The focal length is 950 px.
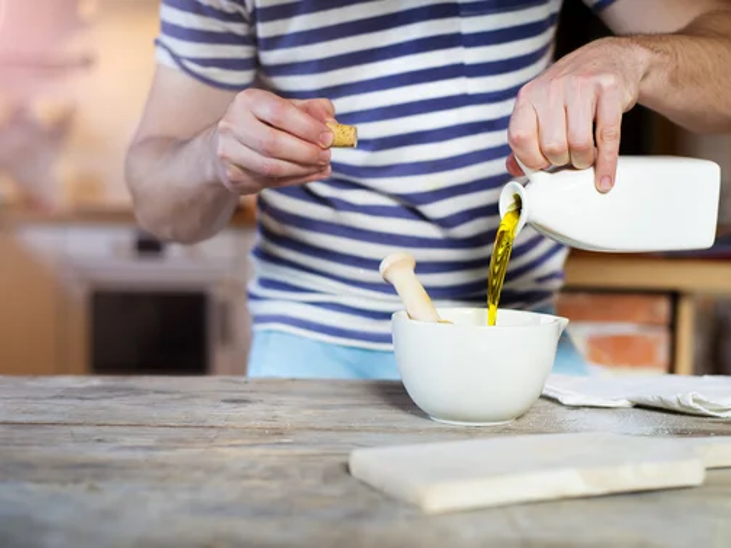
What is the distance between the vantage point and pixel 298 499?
59 centimetres

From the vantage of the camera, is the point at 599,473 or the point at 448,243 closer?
the point at 599,473

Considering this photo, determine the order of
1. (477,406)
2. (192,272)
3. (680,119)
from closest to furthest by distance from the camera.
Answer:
(477,406) < (680,119) < (192,272)

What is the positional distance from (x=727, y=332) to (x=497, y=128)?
3144 mm

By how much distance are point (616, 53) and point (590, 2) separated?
417 mm

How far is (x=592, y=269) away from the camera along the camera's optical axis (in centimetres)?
204

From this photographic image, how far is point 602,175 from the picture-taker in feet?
2.84

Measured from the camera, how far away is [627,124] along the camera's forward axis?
4015 millimetres

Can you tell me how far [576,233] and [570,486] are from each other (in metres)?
0.34

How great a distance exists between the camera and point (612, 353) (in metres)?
2.02

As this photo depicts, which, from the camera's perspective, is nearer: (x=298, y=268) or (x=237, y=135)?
(x=237, y=135)

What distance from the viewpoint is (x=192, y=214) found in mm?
1327

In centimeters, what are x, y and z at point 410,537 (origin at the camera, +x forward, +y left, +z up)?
(52, -2, -15)

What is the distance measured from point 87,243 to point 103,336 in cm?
36

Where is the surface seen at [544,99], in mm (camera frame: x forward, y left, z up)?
(858, -162, 158)

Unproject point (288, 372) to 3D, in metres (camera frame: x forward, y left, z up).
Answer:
(1.24, 0.10, -0.13)

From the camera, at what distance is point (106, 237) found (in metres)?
3.54

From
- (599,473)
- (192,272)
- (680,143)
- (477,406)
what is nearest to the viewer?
(599,473)

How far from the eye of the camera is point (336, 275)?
1.28m

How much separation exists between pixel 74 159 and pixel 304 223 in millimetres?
3215

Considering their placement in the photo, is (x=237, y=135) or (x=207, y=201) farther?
(x=207, y=201)

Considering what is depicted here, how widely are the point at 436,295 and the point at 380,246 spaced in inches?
4.1

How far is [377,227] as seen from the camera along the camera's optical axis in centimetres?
125
